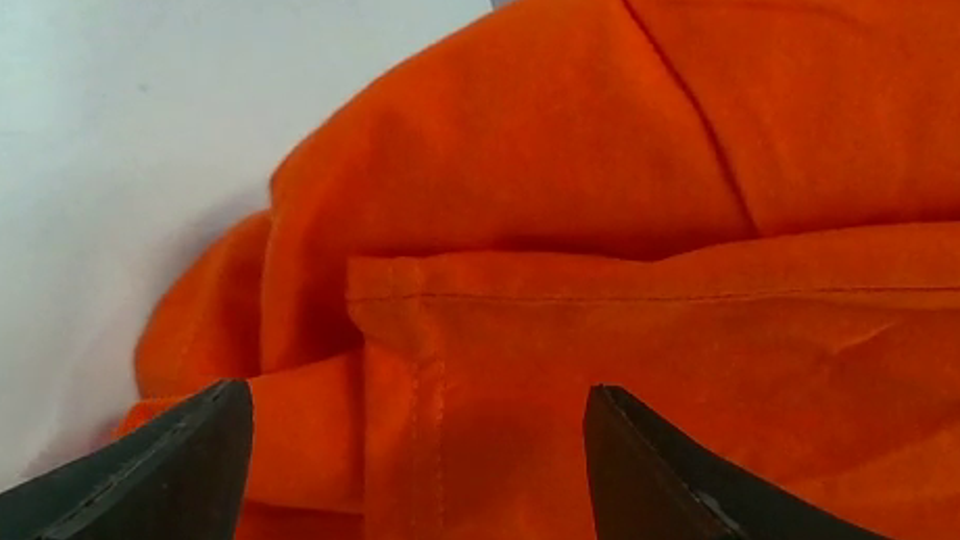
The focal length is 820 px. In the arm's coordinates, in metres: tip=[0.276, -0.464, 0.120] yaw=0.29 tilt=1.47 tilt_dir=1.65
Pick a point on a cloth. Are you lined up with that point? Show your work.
Cloth: at (783, 188)
Going straight down, the gripper lands at: (62, 456)
Error right in the picture ≈ 0.000 m
Error up in the picture ≈ 0.026 m
Picture right, in the arm's axes = (cos(yaw), sin(yaw)) = (cos(0.29), sin(0.29)) = (0.958, 0.286)
Picture up, in the arm's axes = (-sin(yaw), cos(yaw)) = (-0.286, 0.958)
Move = error right · picture right + error up · picture up = 0.000 · (0.958, 0.286) + 0.026 · (-0.286, 0.958) = (-0.007, 0.025) m
Goal = tip + move = (0.276, -0.464) + (-0.007, 0.025) = (0.269, -0.439) m
Distance to move = √((-0.007)² + 0.025²) = 0.026 m
Lined up (within 0.02 m)? 0.026 ≥ 0.02, so no
